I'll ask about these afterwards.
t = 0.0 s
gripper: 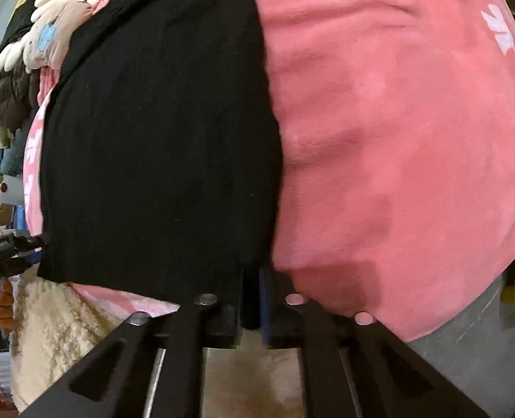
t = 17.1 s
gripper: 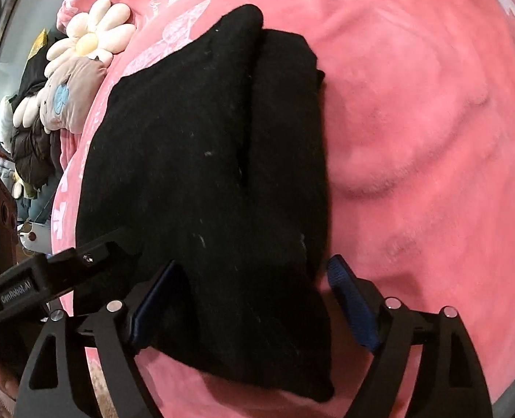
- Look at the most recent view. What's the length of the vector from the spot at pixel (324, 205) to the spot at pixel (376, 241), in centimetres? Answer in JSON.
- {"estimate_cm": 3.3}
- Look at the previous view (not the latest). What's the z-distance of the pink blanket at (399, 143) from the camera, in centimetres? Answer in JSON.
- {"estimate_cm": 11.3}
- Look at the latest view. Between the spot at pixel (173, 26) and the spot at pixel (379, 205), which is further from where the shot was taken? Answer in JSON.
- {"estimate": "spot at pixel (173, 26)"}
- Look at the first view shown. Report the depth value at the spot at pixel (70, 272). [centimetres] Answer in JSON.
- {"estimate_cm": 17.1}
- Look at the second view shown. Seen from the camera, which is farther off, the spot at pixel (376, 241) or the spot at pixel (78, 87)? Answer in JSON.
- {"estimate": "spot at pixel (78, 87)"}
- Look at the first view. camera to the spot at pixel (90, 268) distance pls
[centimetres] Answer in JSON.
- {"estimate_cm": 16.2}
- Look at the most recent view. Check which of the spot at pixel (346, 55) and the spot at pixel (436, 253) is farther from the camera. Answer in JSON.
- {"estimate": "spot at pixel (346, 55)"}
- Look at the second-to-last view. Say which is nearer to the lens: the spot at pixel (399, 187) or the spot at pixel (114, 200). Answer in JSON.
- {"estimate": "spot at pixel (399, 187)"}
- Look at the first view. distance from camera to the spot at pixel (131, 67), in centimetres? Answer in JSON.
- {"estimate_cm": 14.7}
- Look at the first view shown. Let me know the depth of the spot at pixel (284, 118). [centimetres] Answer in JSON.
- {"estimate_cm": 12.7}
